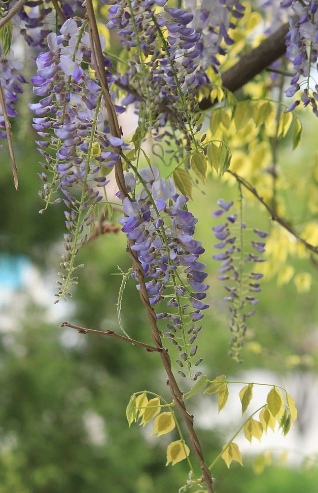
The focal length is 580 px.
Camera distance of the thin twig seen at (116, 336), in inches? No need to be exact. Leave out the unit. 23
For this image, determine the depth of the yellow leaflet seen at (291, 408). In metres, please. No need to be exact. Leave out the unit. 0.64
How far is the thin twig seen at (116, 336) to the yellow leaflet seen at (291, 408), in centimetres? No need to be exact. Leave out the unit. 21
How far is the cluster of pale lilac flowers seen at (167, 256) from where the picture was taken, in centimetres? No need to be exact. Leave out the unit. 57
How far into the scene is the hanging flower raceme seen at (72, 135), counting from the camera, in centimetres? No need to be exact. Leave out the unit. 55
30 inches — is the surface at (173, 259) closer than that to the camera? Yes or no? Yes
